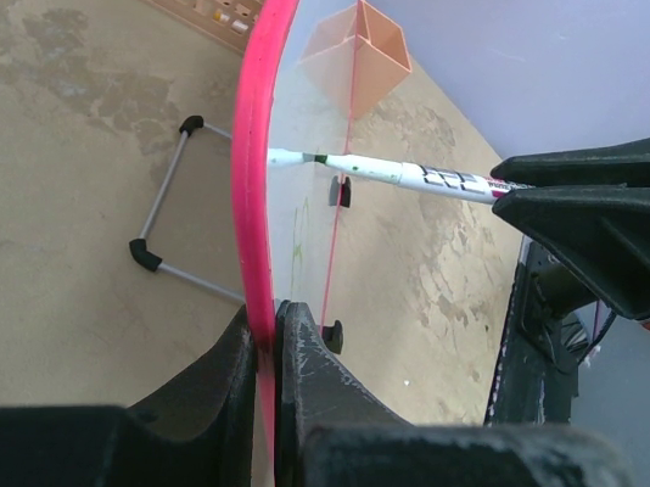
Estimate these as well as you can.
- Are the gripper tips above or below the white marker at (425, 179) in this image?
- Below
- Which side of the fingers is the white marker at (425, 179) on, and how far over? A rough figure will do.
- Right: 5 centimeters
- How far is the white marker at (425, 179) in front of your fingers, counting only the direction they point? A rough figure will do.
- About 7 centimeters
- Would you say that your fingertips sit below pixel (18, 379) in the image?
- No
